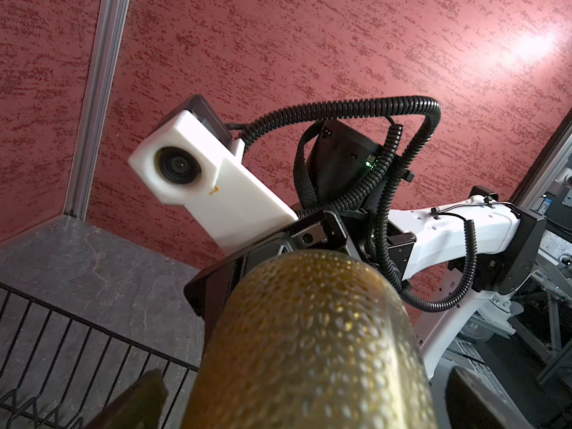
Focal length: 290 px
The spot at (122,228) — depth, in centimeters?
about 78.9 cm

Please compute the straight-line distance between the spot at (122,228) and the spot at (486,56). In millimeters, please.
about 962 mm

